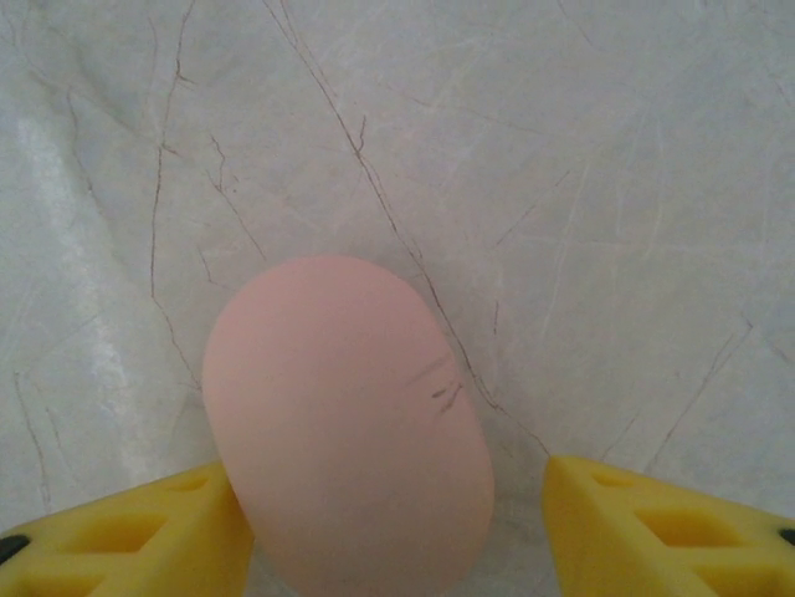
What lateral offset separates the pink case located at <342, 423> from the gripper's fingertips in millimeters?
9mm left

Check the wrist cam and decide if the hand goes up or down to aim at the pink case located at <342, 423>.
up

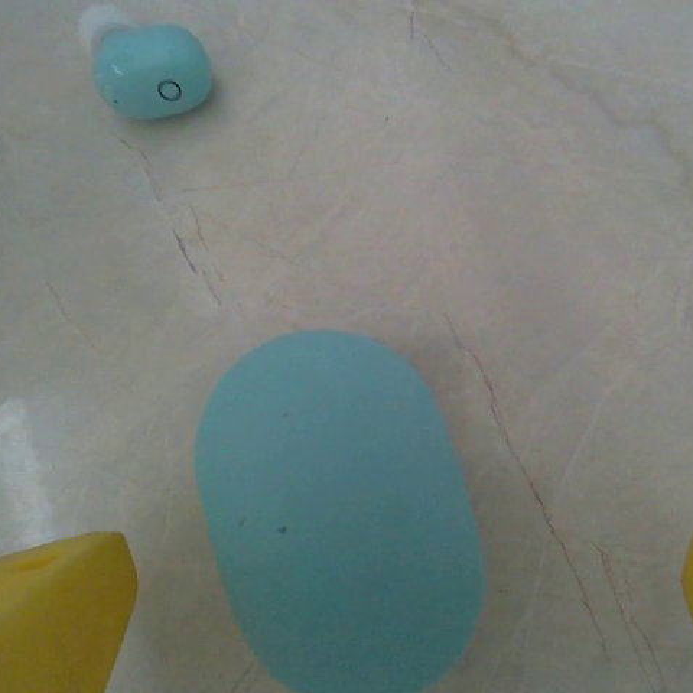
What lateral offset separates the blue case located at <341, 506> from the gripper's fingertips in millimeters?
10mm left

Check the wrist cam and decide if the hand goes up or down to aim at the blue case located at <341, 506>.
up

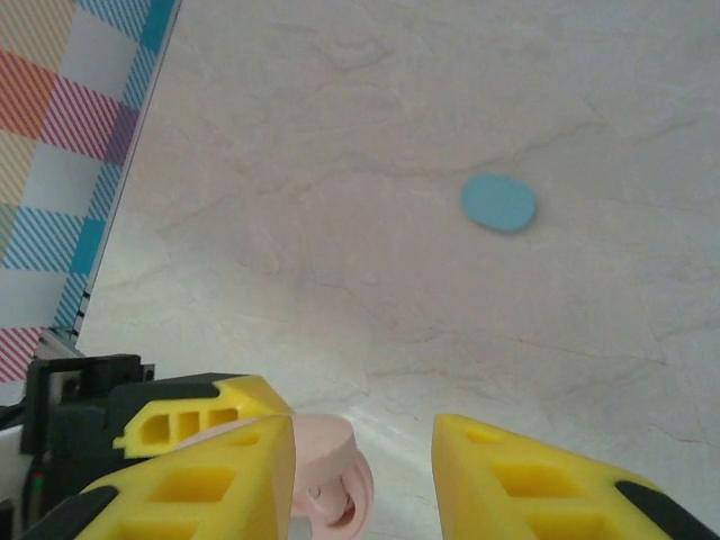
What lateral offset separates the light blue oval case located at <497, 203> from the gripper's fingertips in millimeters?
111mm right

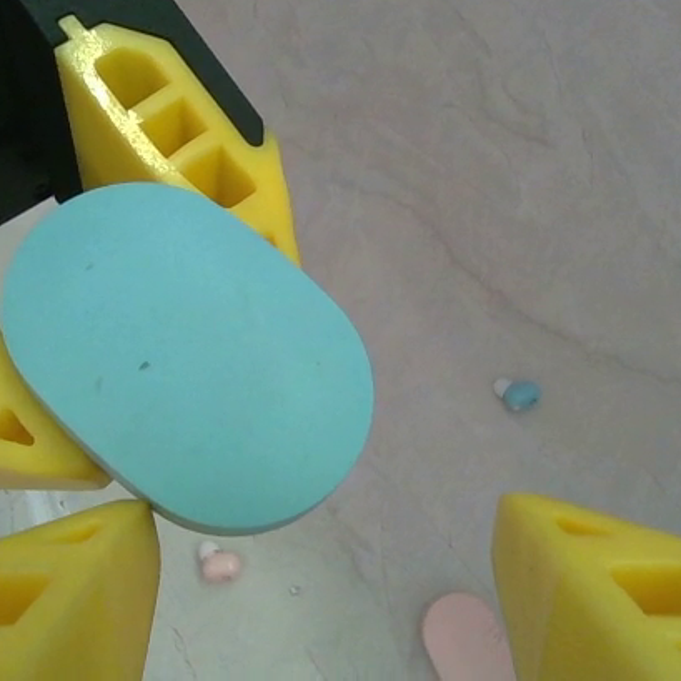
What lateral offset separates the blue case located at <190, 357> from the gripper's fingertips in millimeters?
19mm left

